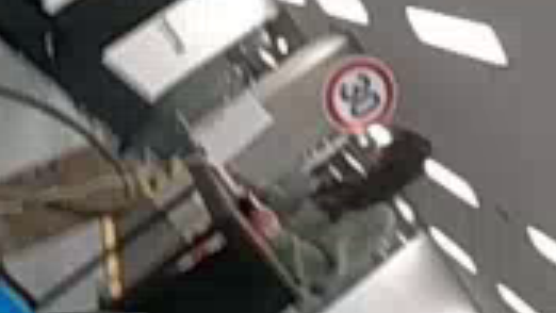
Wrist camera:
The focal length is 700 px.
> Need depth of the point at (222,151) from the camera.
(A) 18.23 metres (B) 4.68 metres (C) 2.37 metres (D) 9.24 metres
C
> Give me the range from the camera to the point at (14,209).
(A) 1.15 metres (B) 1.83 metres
B
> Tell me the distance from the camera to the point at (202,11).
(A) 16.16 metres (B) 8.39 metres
B
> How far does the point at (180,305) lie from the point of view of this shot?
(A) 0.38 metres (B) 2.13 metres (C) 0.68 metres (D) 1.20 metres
B
